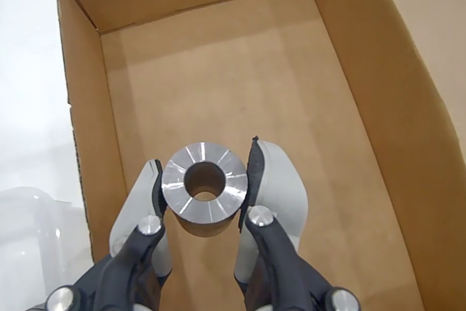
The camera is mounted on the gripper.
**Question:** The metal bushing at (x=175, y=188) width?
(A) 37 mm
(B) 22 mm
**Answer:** (A) 37 mm

